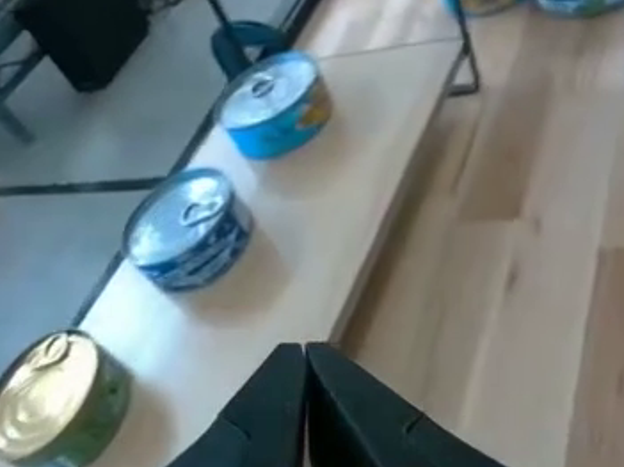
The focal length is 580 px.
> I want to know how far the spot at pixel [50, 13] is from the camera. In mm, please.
3037 millimetres
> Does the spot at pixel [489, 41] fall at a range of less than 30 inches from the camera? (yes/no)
yes
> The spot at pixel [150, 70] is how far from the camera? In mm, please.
3210 millimetres
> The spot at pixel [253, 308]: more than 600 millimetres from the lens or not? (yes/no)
no
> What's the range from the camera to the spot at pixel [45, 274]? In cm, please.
227.7 centimetres
